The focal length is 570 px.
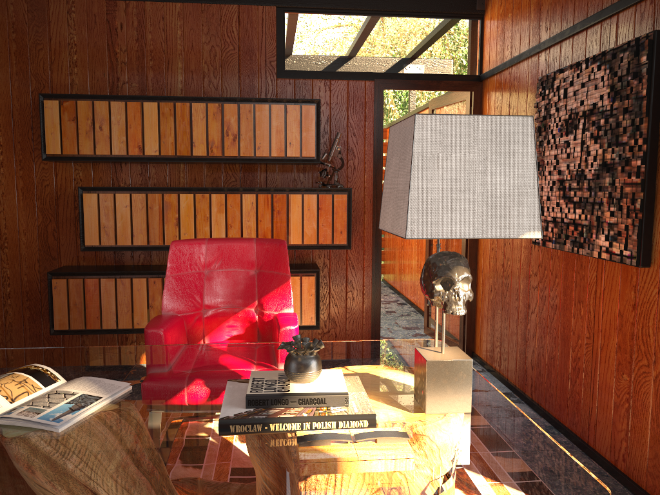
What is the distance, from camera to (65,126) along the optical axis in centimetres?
335

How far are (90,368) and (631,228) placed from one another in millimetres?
2001

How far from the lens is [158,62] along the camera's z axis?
12.0ft

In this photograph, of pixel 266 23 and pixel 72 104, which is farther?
pixel 266 23

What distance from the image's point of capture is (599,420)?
2532 mm

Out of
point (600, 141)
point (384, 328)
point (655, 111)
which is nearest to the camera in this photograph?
point (655, 111)

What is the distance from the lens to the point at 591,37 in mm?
2573

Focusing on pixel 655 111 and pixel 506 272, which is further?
pixel 506 272

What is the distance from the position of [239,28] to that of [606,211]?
2.53 m

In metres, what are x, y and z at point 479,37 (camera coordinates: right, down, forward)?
(1.02, -1.43, 3.89)

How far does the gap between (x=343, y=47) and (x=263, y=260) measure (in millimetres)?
1786

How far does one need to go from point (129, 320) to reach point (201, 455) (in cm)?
248

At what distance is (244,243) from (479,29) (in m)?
2.32

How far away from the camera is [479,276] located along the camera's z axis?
3970 mm

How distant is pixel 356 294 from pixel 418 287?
180 cm

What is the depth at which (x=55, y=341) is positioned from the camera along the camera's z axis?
3.78 m

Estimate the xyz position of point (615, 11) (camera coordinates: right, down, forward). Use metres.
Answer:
(1.18, -0.97, 2.36)

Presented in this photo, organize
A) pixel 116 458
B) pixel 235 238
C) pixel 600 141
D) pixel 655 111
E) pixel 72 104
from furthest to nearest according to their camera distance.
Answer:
pixel 72 104
pixel 235 238
pixel 600 141
pixel 655 111
pixel 116 458

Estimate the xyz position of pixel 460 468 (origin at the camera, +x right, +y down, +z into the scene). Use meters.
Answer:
(0.27, 0.45, 1.17)

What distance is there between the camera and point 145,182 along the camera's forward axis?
12.3 ft

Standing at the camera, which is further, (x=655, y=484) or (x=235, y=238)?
(x=235, y=238)

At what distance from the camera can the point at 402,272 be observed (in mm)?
6310

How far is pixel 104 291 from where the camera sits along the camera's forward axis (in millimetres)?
3473
